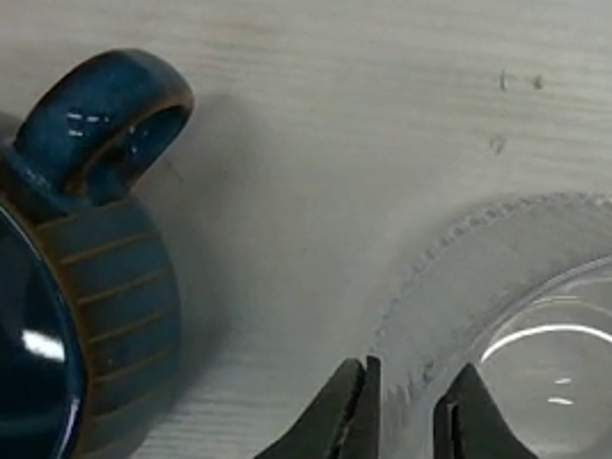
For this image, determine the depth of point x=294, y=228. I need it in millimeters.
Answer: about 212 mm
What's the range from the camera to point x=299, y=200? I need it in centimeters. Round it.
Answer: about 21 cm
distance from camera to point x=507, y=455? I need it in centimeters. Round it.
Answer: about 10 cm
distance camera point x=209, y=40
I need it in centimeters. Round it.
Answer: about 21 cm
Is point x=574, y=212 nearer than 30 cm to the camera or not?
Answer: yes
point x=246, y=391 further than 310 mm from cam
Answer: no
